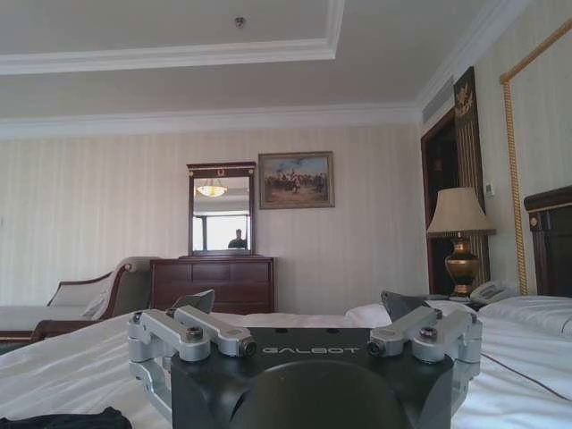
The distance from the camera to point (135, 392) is 0.72m.
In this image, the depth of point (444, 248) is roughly 3.39m.
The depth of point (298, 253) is 3.64m.
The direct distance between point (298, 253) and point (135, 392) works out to 2.96m.
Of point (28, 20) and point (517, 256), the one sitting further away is point (28, 20).
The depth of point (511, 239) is 2.12m.
